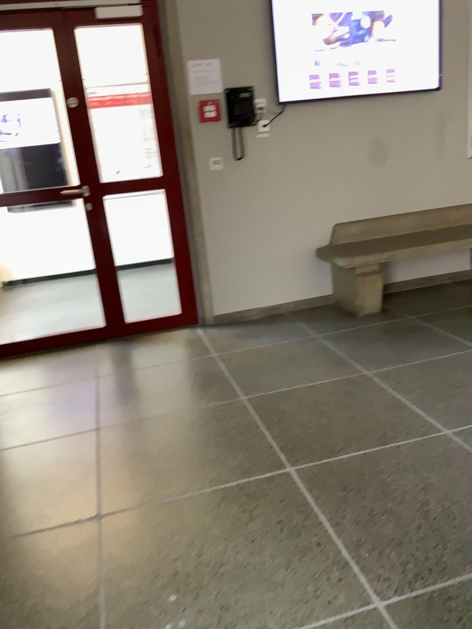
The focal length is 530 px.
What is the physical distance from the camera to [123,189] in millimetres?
3596

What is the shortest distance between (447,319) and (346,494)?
6.51ft

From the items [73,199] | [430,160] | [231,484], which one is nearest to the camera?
[231,484]

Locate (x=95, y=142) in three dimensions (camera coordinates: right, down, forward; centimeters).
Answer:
(-92, -110, 350)

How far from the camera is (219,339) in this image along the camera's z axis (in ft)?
11.8

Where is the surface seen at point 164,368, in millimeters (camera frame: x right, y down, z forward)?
(-420, 365, 3145)

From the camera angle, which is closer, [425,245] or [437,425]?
[437,425]

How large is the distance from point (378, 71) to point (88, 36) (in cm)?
199

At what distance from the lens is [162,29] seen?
11.1 feet

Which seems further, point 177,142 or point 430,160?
point 430,160

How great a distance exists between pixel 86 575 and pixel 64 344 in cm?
232

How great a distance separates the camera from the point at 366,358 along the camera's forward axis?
9.87ft

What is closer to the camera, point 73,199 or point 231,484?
point 231,484

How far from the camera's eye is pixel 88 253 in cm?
365

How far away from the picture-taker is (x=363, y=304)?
369 cm

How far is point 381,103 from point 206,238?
1621 mm

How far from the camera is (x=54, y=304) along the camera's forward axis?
3.72 metres

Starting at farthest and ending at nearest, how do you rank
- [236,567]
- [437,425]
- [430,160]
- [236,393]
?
[430,160], [236,393], [437,425], [236,567]

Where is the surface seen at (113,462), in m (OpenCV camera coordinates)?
(-0.51, 0.64, 2.19)

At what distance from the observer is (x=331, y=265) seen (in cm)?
376

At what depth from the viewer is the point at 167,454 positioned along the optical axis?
221 cm

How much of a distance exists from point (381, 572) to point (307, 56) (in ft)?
10.6

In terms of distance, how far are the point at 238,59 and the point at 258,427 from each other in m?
2.50
